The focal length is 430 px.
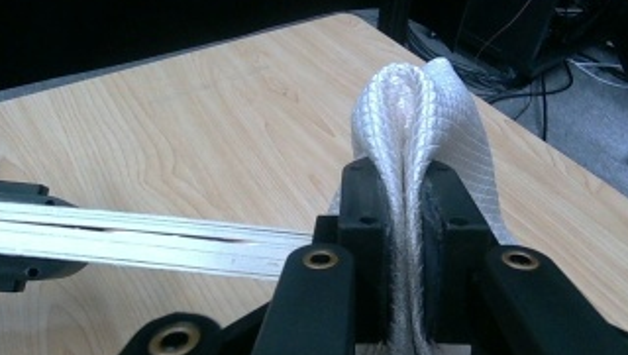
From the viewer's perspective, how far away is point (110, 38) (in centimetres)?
123.4

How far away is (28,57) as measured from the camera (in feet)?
3.890

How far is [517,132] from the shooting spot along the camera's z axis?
1.525 feet

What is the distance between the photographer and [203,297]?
324 mm

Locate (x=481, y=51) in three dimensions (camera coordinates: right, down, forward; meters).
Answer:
(0.617, -0.461, 1.508)

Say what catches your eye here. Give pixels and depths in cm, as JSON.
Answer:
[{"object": "cloth", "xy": [422, 116], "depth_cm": 10.7}, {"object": "bar", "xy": [132, 228], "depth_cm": 12.4}]

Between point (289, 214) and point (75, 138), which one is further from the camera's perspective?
point (75, 138)

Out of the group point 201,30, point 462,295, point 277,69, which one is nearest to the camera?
point 462,295

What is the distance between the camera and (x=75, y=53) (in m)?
1.231

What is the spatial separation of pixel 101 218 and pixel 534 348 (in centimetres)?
11.3

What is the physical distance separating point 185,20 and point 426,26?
861 millimetres

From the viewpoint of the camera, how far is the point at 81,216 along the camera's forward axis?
123 mm

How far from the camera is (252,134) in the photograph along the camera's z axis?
45.4cm

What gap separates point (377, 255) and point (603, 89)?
1.951 metres

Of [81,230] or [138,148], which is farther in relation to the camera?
[138,148]

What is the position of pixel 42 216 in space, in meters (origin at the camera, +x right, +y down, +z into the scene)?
(-0.072, 0.010, 0.120)

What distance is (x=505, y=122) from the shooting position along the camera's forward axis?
0.477 m
